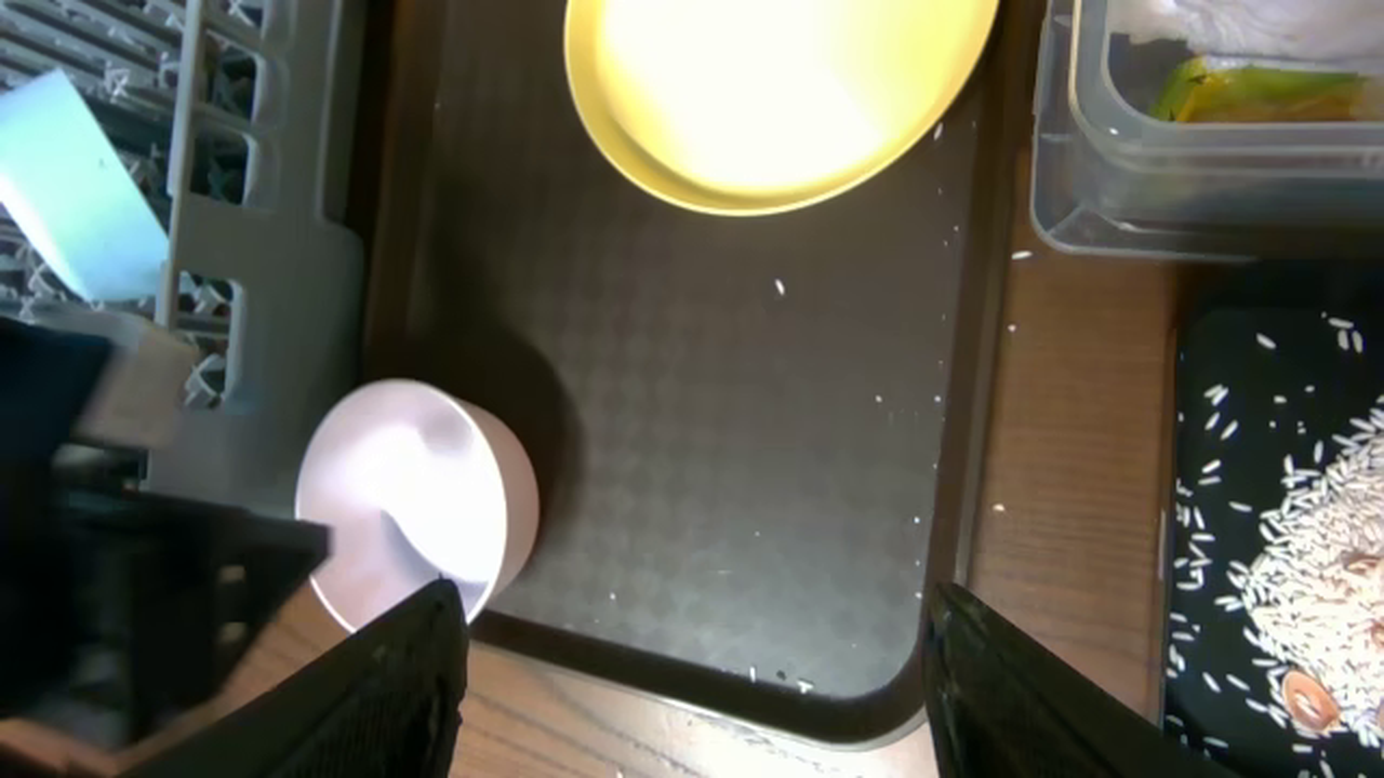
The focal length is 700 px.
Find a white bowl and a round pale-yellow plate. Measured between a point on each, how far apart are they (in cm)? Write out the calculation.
White bowl: at (416, 478), depth ~ 35.9 cm
Round pale-yellow plate: at (757, 100), depth ~ 30.7 cm
Difference in the image plane ~ 24.2 cm
Depth difference = 35.9 - 30.7 = 5.2 cm
Straight-line distance = sqrt(difference in the image plane**2 + depth difference**2) = sqrt(24.2**2 + 5.2**2) = 24.8 cm
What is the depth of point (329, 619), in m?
0.387
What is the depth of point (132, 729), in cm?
20.4
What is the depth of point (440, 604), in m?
0.092
